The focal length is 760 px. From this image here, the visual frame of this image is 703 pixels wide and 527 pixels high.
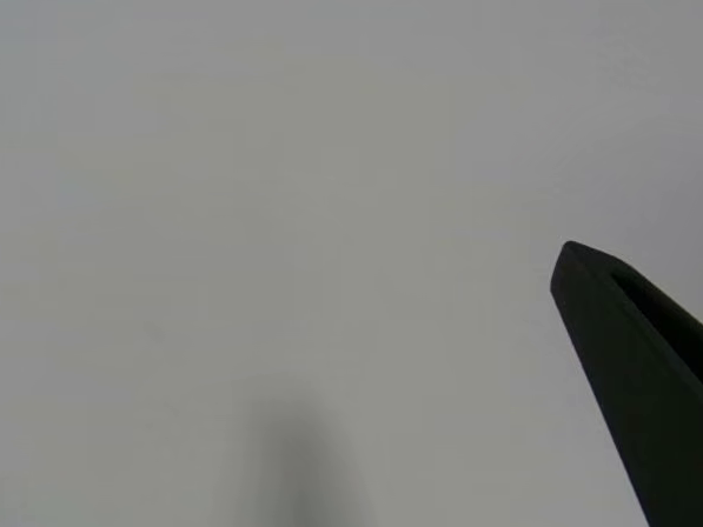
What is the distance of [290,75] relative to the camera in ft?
1.073

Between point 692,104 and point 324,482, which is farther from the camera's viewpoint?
point 692,104

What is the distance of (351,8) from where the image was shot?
36.6 cm

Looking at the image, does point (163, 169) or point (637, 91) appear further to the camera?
point (637, 91)

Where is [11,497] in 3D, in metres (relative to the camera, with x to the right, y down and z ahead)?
(-0.088, 0.061, 0.183)

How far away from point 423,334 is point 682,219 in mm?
111

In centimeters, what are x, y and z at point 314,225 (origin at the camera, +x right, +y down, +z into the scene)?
(-1.4, -1.3, 27.0)

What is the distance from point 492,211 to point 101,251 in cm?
13.9

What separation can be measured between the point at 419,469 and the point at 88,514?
0.088 meters

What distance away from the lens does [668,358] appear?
11.1 centimetres

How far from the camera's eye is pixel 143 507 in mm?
187

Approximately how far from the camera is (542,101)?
331 millimetres

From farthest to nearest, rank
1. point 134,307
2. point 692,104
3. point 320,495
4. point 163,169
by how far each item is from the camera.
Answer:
1. point 692,104
2. point 163,169
3. point 134,307
4. point 320,495

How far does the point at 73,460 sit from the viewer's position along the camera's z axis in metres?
0.194

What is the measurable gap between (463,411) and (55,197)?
0.525ft

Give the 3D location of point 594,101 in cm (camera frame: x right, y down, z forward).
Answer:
(9.6, -6.5, 33.4)

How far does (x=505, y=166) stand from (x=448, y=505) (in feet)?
0.479

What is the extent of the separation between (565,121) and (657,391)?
0.228 meters

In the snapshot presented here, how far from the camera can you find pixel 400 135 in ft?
1.009

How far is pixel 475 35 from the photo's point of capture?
36.0 cm

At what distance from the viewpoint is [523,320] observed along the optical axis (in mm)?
251

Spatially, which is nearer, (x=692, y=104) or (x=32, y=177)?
(x=32, y=177)

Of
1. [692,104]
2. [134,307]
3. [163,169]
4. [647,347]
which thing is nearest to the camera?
[647,347]
